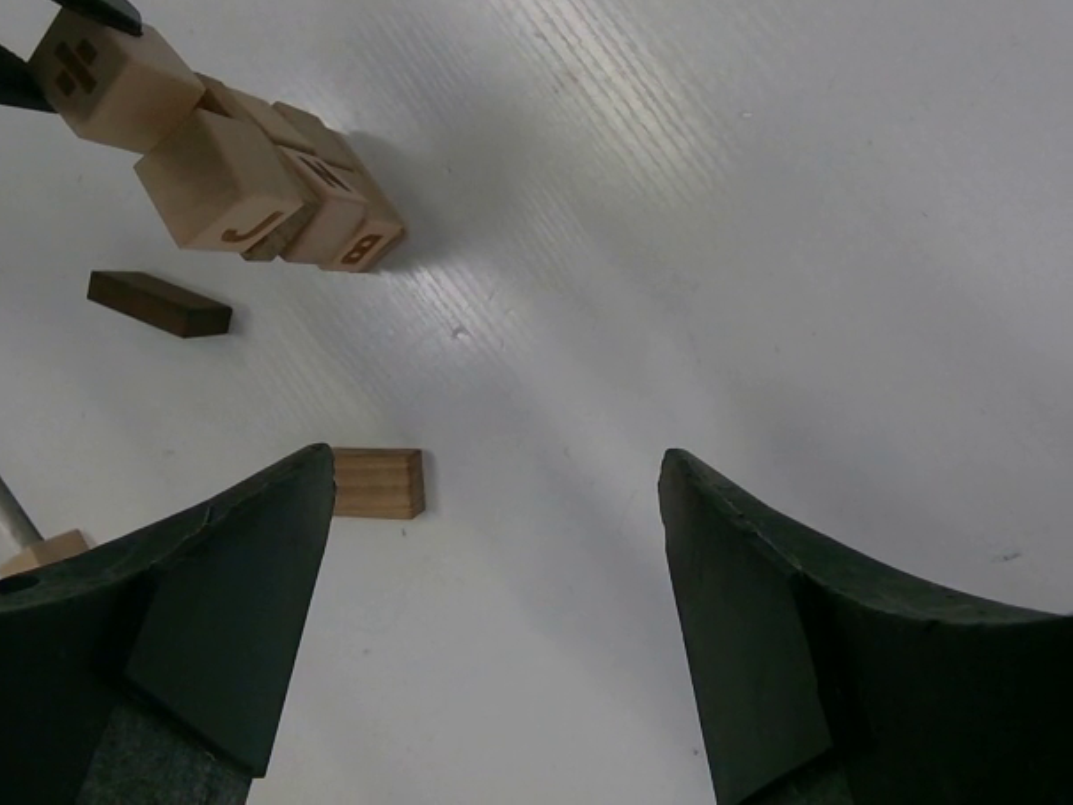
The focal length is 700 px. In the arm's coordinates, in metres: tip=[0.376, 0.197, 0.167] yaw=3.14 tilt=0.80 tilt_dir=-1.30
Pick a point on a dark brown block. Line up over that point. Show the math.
Dark brown block: at (144, 298)
Where the gripper would land: (608, 378)
Gap right in the image ≈ -0.212 m
Gap up in the image ≈ 0.035 m
Image right, in the arm's axes = (cos(yaw), sin(yaw)) = (cos(3.14), sin(3.14)) = (-1.000, 0.002)
Image up, in the arm's axes = (-sin(yaw), cos(yaw)) = (-0.002, -1.000)
Move = gap right × image right + gap up × image up = -0.212 × (-1.000, 0.002) + 0.035 × (-0.002, -1.000) = (0.212, -0.035) m
Target = tip + move = (0.376, 0.197) + (0.212, -0.035) = (0.588, 0.162) m
Distance to move = √(0.212² + (-0.035)²) = 0.215 m
Lined up before the move (within 0.02 m)? 0.215 ≥ 0.02, so no
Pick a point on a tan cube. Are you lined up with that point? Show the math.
Tan cube: at (121, 87)
Where the gripper would land: (608, 378)
Gap right in the image ≈ -0.118 m
Gap up in the image ≈ 0.094 m
Image right, in the arm's axes = (cos(yaw), sin(yaw)) = (cos(3.14), sin(3.14)) = (-1.000, 0.002)
Image up, in the arm's axes = (-sin(yaw), cos(yaw)) = (-0.002, -1.000)
Move = gap right × image right + gap up × image up = -0.118 × (-1.000, 0.002) + 0.094 × (-0.002, -1.000) = (0.118, -0.094) m
Target = tip + move = (0.376, 0.197) + (0.118, -0.094) = (0.494, 0.103) m
Distance to move = √(0.118² + (-0.094)²) = 0.151 m
Lined up (within 0.02 m)? 0.151 ≥ 0.02, so no
